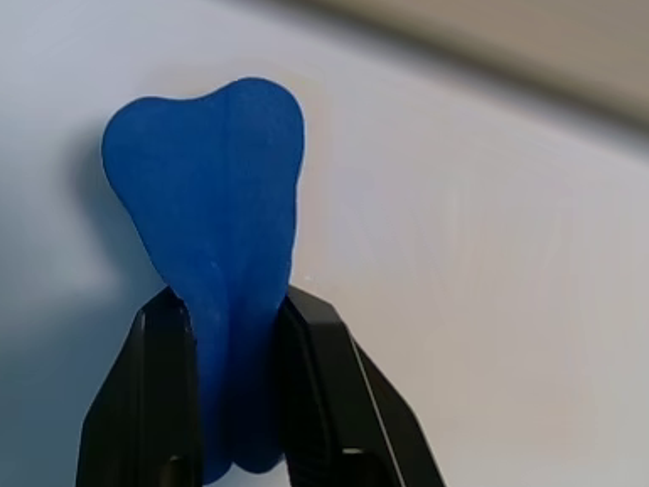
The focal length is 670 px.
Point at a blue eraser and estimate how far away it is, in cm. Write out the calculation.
Pixel: (201, 169)
Edges: (194, 98), (266, 469)
Span in pixels = √((266 − 194)² + (469 − 98)²) = 378 px
Actual span ≈ 7.1 cm
Distance = focal length × actual span / span in pixels = 670 × 7.1 / 378 = 12.6 cm
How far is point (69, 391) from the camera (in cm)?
16.9
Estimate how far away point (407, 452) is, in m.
0.09
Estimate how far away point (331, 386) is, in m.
0.10
